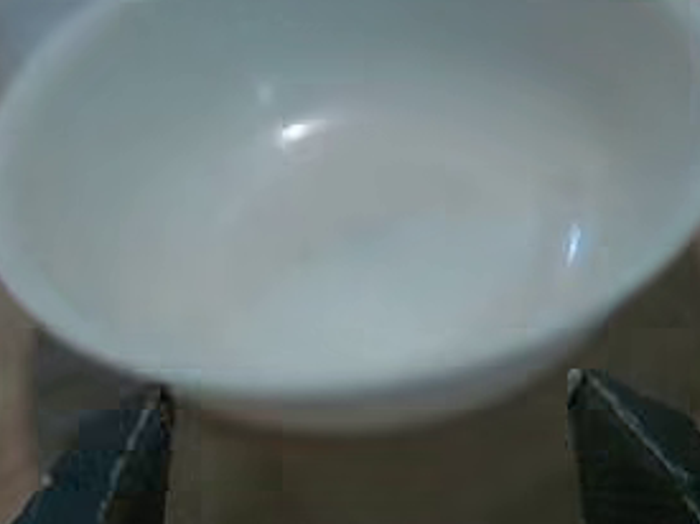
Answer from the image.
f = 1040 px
**Question:** Is the distance from the camera to the point at column 6, row 242 smaller than the distance from the camera to the point at column 426, row 270? Return a boolean.
**Answer:** True

**Question:** For this image, is the point at column 57, row 387 less than 41 cm away from the camera? Return a boolean.
**Answer:** True

**Question:** How far off is the point at column 451, row 326 from whoever took this picture, in cm?
**Answer:** Around 21.1 cm.

**Question:** How far do you reckon the point at column 176, row 136 is from the point at column 286, row 487, in cm?
**Answer:** 8.3 cm or so.

**Question:** Would the point at column 411, row 306 be more than 9 cm from the camera in this shot? Return a boolean.
**Answer:** True

**Question:** Distance of the point at column 286, row 487 from the lens, in cm?
**Answer:** 19.7 cm, roughly.

**Question:** What's the depth to the point at column 176, row 136, in cm?
**Answer:** 23.1 cm, roughly.

**Question:** Any idea how far the point at column 426, row 270 is from the point at column 57, row 387, in cm?
**Answer:** Best guess: 8.3 cm.

